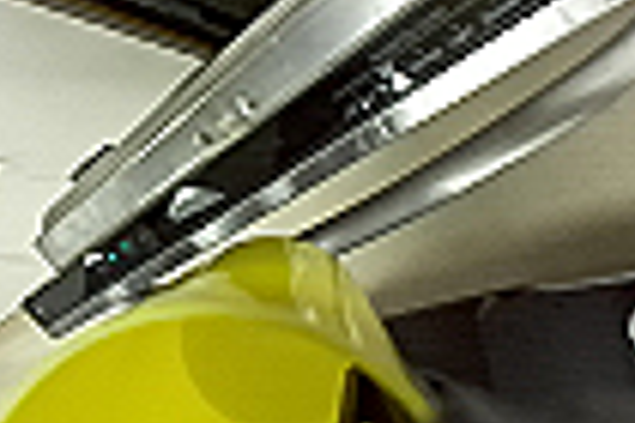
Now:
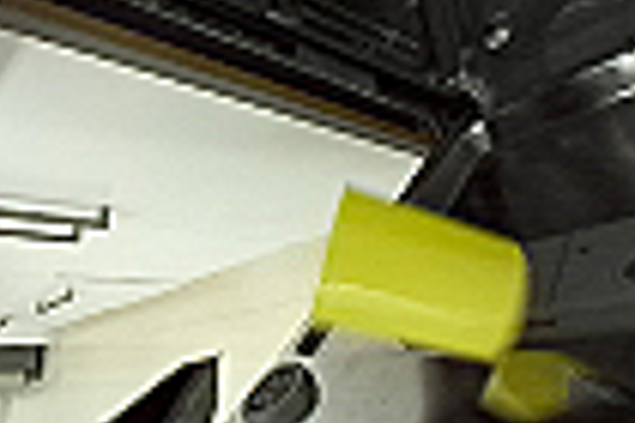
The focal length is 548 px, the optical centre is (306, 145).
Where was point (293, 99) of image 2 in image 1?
[126, 20]
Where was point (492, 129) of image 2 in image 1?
hidden
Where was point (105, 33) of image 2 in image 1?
out of view
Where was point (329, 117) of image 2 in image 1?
[162, 36]
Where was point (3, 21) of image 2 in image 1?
out of view
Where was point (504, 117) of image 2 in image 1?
hidden
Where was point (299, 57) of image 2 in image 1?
out of view
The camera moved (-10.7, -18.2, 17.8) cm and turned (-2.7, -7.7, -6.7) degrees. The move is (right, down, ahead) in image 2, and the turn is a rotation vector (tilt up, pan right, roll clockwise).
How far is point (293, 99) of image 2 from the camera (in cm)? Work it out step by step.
Same point in image 1: (126, 20)
Lens distortion: small
Corrected for the turn = (126, 20) rotated by (2.7, 7.7, 6.7) degrees = (219, -19)
Disparity in y = -19 - 99 = -118 px
Pixels from centre = -19 - 145 = -164 px
Depth = (focal length * move down - pixels from centre * move ahead) / disparity = (548 * (-18.2) - (-164) * 17.8) / (-118) = (-9973.6 - (-2919.2)) / (-118) = -7054.4 / (-118) = 59.8 cm
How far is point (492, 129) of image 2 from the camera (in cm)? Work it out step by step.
Same point in image 1: hidden, so can't triangulate
Depth by eye: about 69.5 cm
